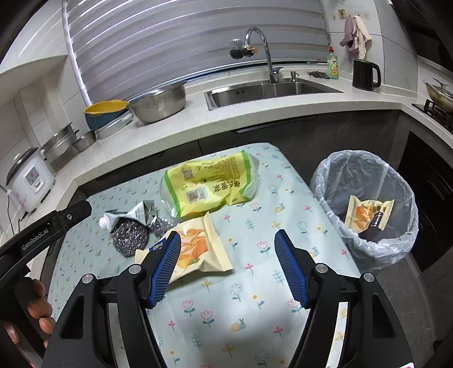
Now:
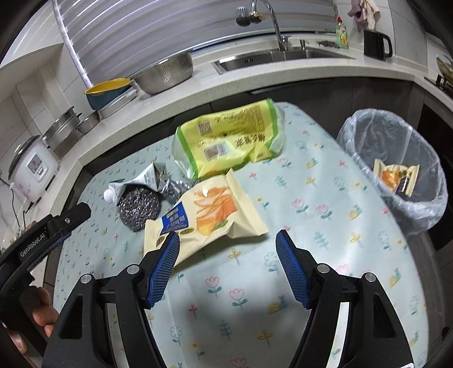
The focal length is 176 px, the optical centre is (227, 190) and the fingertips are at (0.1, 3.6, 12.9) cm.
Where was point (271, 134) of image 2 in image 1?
[245, 181]
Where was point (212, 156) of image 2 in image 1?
[193, 199]
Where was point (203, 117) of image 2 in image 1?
[187, 164]
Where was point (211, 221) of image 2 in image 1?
[188, 257]
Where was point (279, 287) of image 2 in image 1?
[239, 311]
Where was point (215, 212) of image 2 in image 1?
[191, 250]
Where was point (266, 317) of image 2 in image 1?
[229, 334]
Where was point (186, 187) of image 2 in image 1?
[169, 225]
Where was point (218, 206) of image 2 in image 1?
[194, 245]
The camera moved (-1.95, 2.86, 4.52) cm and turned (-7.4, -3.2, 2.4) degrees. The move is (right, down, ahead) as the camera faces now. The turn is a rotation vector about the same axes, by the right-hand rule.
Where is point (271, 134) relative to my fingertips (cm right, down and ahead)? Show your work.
Same point in image 1: (245, 181)
Lens distortion: too large to triangulate
Estimated depth ≈ 24.8 cm
Right of the camera ≈ 6.5 cm
Down from the camera ≈ -8.5 cm
Offset = (right, down, depth) - fingertips = (6.5, -8.5, 24.8) - (0.1, 3.6, 12.9) = (6.4, -12.1, 11.9) cm
Between the fingers? no
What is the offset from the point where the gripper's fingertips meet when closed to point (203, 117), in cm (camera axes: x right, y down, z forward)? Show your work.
Same point in image 1: (187, 164)
Lens distortion: too large to triangulate
Estimated depth ≈ 23.8 cm
Right of the camera ≈ -3.4 cm
Down from the camera ≈ -10.6 cm
Offset = (right, down, depth) - fingertips = (-3.4, -10.6, 23.8) - (0.1, 3.6, 12.9) = (-3.5, -14.2, 10.9) cm
Between the fingers? no
